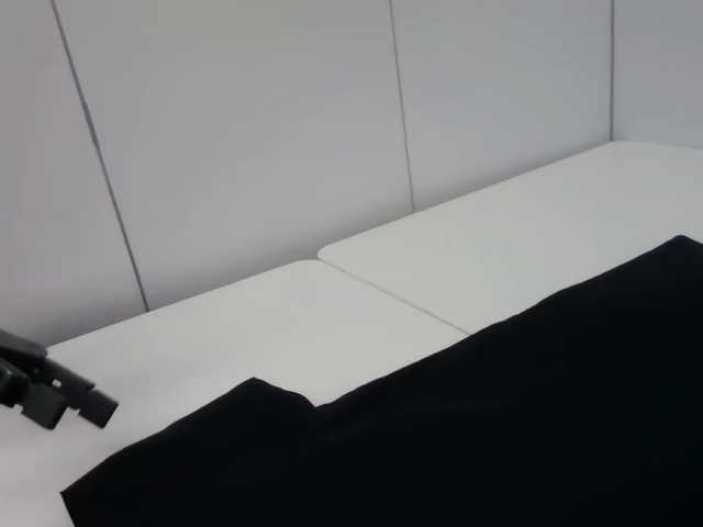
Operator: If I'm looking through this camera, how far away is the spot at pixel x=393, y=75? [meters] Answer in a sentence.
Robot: Relative to the camera, the spot at pixel x=393, y=75 sits at a depth of 0.868 m.
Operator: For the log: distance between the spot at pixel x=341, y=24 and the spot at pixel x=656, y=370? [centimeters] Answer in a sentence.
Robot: The straight-line distance between the spot at pixel x=341, y=24 and the spot at pixel x=656, y=370 is 54.1 cm.
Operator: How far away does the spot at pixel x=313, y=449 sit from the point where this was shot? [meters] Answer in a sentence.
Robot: From the lens, the spot at pixel x=313, y=449 is about 0.473 m away.
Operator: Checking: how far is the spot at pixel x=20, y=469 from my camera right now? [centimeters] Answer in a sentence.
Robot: In camera coordinates, the spot at pixel x=20, y=469 has a depth of 51.0 cm.
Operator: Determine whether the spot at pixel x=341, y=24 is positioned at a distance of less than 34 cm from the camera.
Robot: no
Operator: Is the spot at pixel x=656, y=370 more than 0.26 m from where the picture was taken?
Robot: yes
